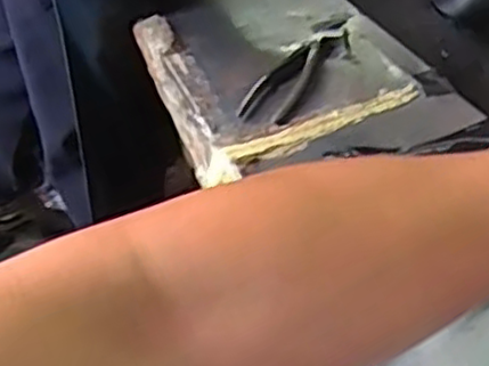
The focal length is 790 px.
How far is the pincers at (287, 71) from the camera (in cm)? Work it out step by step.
Edges: (333, 16), (248, 119)
Actual span ≈ 13.9 cm
Span in the image = √((333 - 248)² + (119 - 16)²) = 134 px
Depth = focal length · actual span / span in the image = 790 · 13.9 / 134 = 81.9 cm
